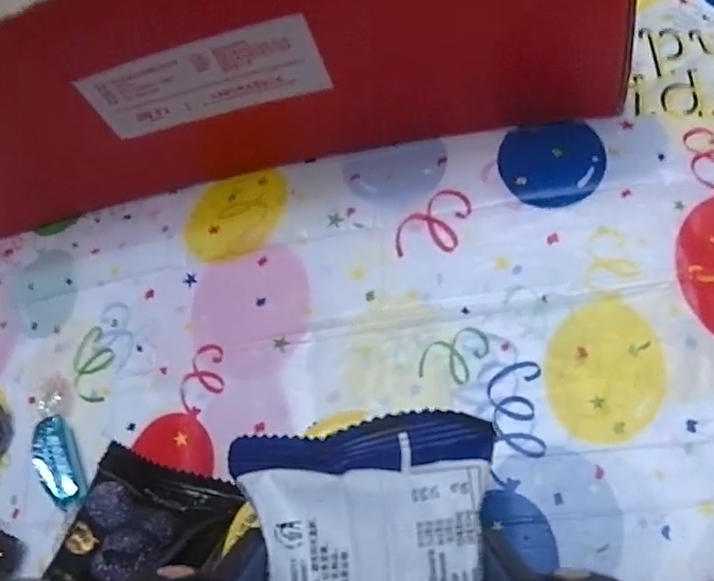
If I'm looking through this camera, how far away is point (258, 358), in centimeters?
22.4 centimetres
does point (135, 204) exceed 38 centimetres in distance from the camera
Return a boolean.
False
How far back from the lens is point (376, 81), in centimeters?
22.0 centimetres
How far is point (70, 6) beyond point (472, 515) as seen from the camera, in centimeters?
4.7 centimetres
How far would I have to move to get from point (258, 358) to point (135, 204) in a straight line, in centimeters?
9.7 centimetres
Point (652, 301) — depth, in centimeters?
19.8 centimetres
